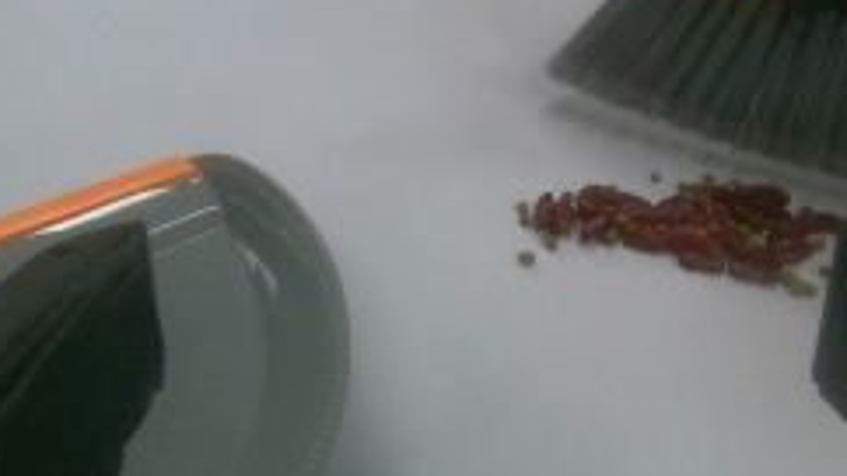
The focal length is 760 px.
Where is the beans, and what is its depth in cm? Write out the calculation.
Pixel: (687, 218)
Edges: (542, 194), (818, 245)
Span in pixels = sqrt((818 - 542)^2 + (245 - 194)^2) = 281 px
Physical span ≈ 9.7 cm
Depth = focal length * physical span / span in pixels = 760 * 9.7 / 281 = 26.2 cm
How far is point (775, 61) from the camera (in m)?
0.29
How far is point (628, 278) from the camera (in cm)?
24.2
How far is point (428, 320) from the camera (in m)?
0.22
